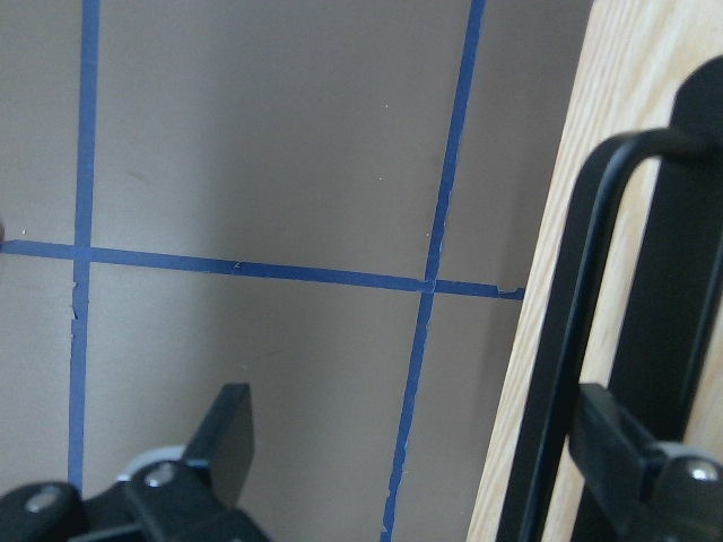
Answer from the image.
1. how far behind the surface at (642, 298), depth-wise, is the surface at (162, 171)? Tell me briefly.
Around 191 millimetres deeper.
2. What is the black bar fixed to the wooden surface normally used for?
Pulling something open or closed
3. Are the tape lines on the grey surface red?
No, the tape lines are blue.
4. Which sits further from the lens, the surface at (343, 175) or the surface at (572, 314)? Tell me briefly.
The surface at (343, 175) is the farther one.
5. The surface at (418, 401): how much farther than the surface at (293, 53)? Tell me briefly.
That's about 70 millimetres.
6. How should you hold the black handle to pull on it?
Grip firmly around the bar
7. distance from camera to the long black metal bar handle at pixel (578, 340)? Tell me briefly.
132 millimetres from the camera.
